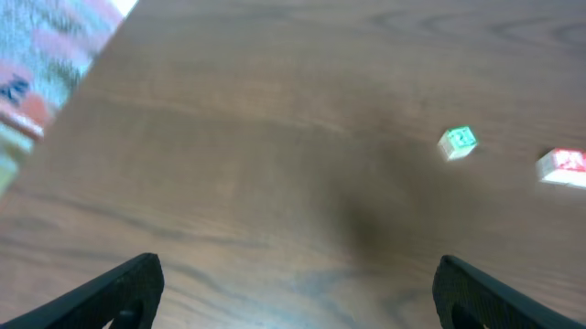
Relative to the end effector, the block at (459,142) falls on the right.
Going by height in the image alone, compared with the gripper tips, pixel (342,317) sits lower.
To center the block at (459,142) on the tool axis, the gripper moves 8.1 inches to the right and 2.6 inches down.
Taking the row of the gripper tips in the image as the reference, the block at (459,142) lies above it.
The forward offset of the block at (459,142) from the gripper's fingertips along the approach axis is 10.9 inches.
